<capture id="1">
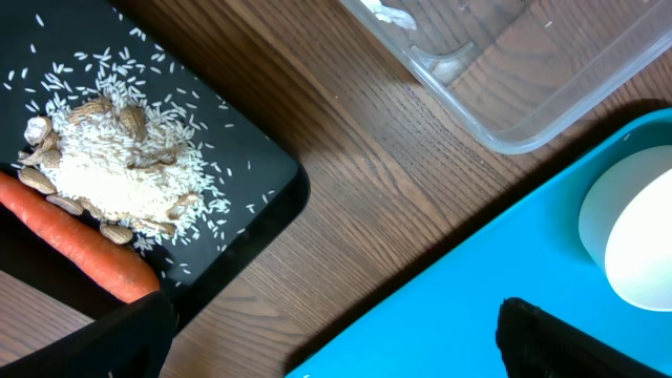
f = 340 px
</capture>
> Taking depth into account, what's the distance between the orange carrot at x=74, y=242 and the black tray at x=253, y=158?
Looks like 138 mm.
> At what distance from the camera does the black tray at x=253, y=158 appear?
It's about 235 mm away.
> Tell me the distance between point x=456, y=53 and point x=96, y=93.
228 mm
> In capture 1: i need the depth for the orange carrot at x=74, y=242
Looks like 235 mm.
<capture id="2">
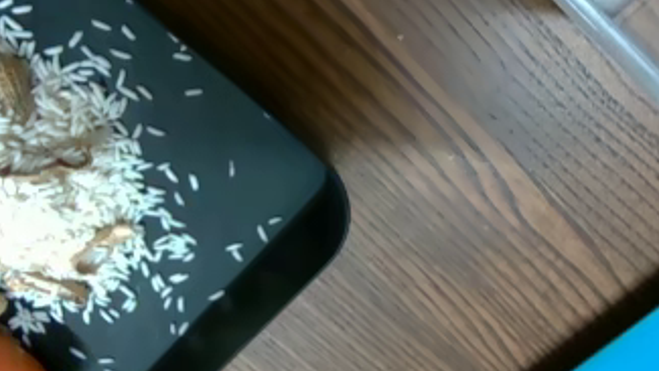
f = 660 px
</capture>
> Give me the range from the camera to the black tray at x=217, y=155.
Around 242 mm.
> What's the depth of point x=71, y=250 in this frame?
The camera is 246 mm from point x=71, y=250.
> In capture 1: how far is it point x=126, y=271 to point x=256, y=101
Close to 154 mm.
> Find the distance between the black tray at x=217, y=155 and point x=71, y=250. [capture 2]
~63 mm
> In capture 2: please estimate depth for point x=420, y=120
Depth: 235 mm.
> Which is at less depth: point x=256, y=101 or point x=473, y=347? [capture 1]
It looks like point x=256, y=101 is nearer.
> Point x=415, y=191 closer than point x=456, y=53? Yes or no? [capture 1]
no
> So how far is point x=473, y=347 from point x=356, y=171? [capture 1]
206 mm
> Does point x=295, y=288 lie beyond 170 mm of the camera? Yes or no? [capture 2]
yes
